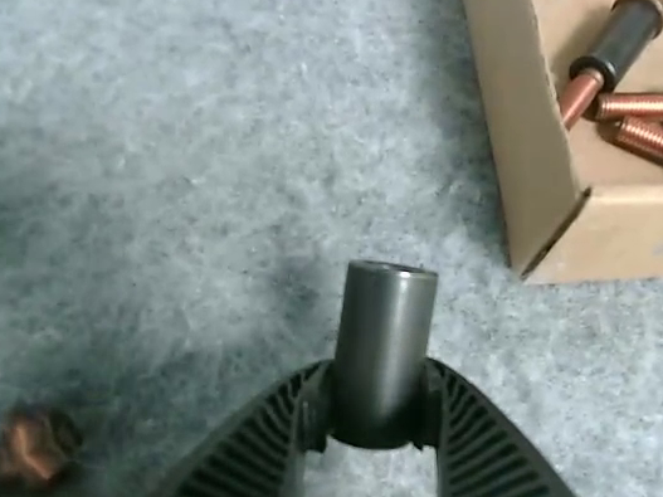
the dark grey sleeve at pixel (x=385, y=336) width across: 19 mm
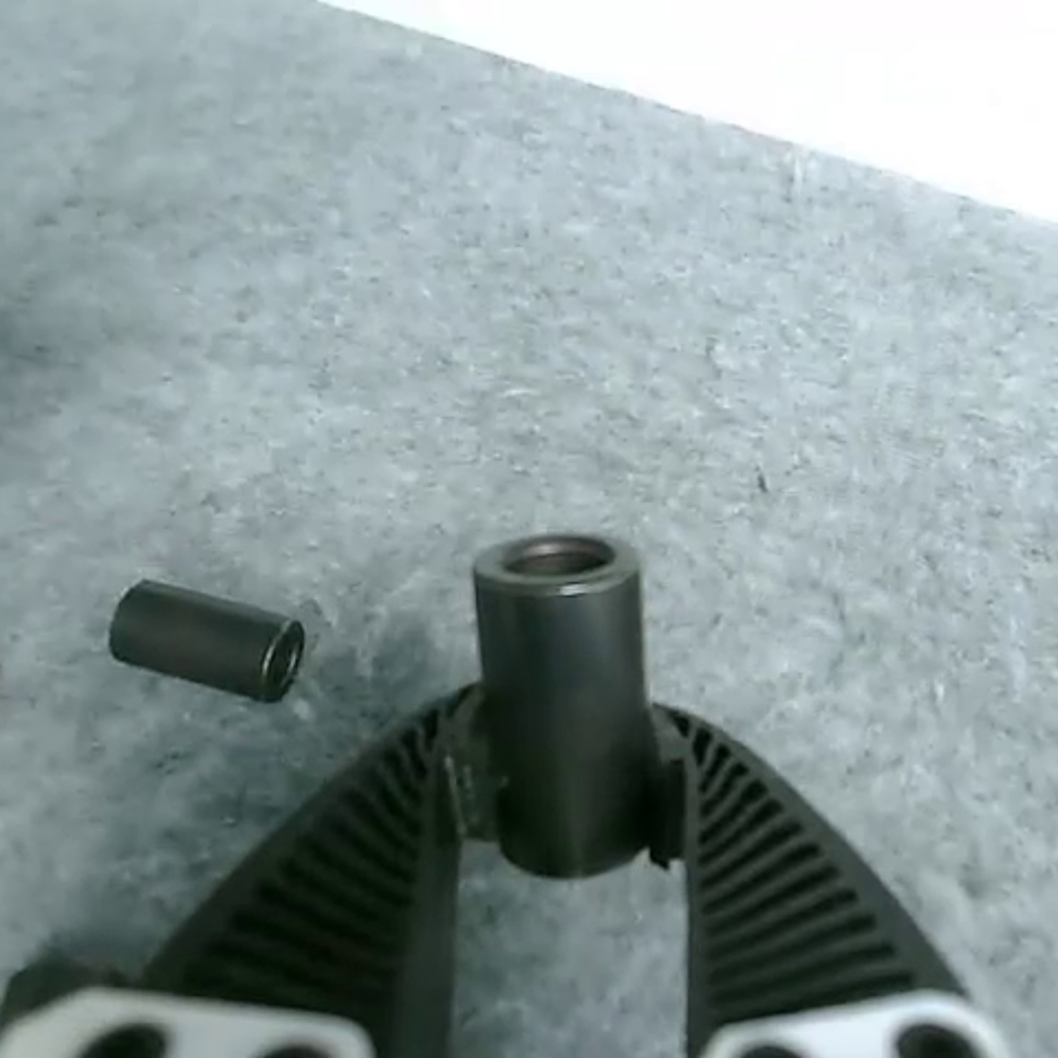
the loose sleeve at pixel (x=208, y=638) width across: 17 mm
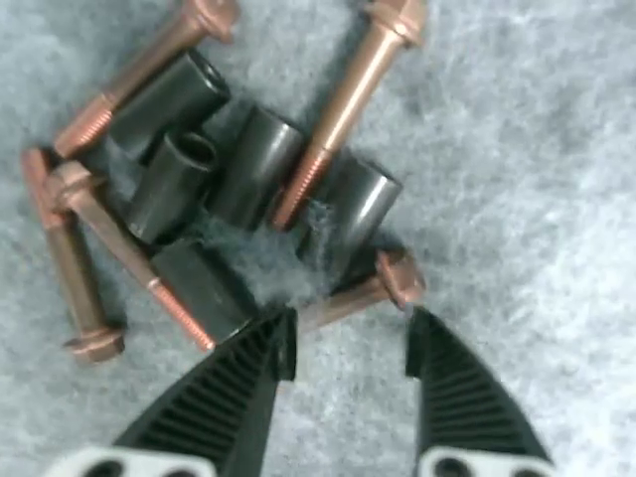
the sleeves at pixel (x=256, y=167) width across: 16 mm
